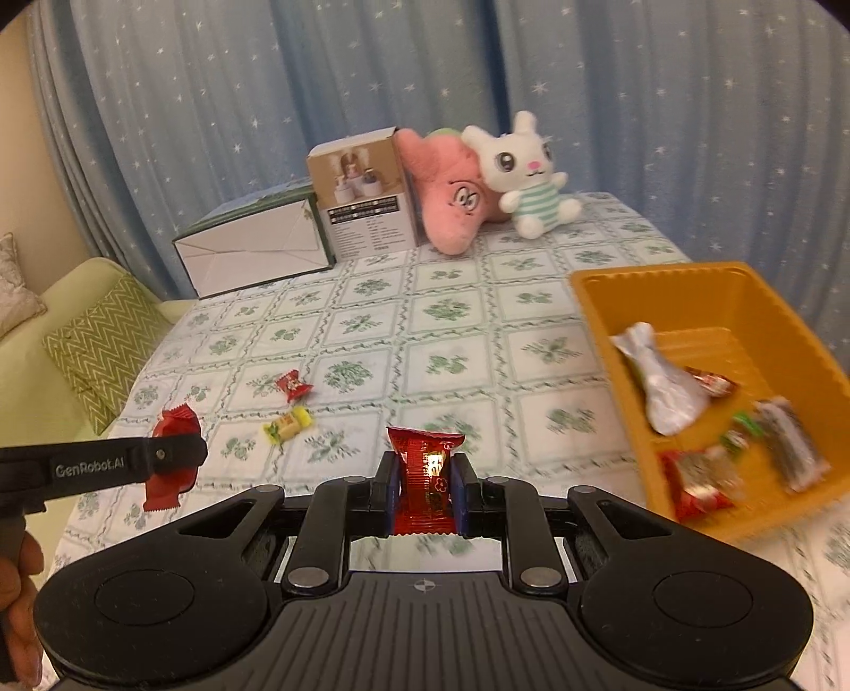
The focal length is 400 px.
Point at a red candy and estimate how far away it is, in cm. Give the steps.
Pixel: (426, 452)
Endpoints: (426, 431), (426, 532)
Size in pixels = 532 − 431 = 101 px
Real size ≈ 3.7 cm
Distance from the camera = focal length × real size ÷ size in pixels = 400 × 3.7 ÷ 101 = 14.7 cm
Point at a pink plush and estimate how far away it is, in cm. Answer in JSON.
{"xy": [456, 200], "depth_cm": 54.4}
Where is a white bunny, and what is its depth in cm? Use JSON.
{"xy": [518, 166], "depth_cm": 48.7}
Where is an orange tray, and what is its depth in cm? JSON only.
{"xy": [715, 318], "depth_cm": 33.1}
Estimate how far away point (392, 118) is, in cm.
72.8
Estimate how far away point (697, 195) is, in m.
0.640
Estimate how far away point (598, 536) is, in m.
0.066
